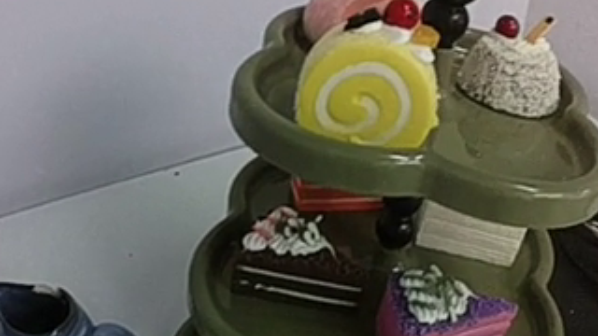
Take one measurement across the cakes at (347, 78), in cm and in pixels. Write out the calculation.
Real size ~ 5.5 cm
Edge pixels: (299, 78), (436, 78)
Apparent size = 436 - 299 = 137 px
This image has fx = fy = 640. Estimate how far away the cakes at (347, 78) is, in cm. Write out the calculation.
Distance = focal length * real size / apparent size = 640 * 5.5 / 137 = 25.7 cm
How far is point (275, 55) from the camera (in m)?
0.306
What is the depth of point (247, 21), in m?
0.682
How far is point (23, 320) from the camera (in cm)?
42.0
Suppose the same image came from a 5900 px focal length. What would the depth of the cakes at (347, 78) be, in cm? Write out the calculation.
Distance = focal length * real size / apparent size = 5900 * 5.5 / 137 = 236.9 cm
